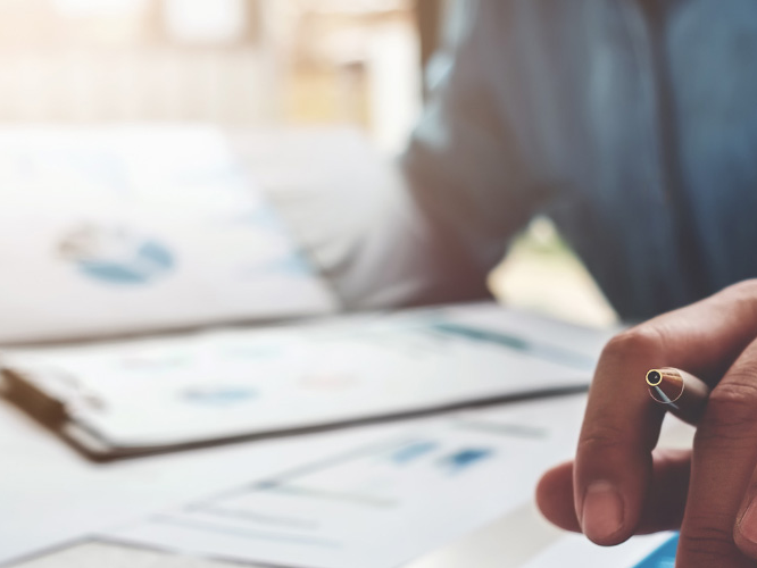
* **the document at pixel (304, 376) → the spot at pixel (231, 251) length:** 20.8 centimeters.
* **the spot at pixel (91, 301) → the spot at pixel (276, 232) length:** 13.1 centimeters.
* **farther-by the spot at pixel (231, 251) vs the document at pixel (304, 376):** 18.3 centimeters.
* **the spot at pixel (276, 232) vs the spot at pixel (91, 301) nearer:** The spot at pixel (91, 301).
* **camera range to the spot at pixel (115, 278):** 63.9 centimeters.
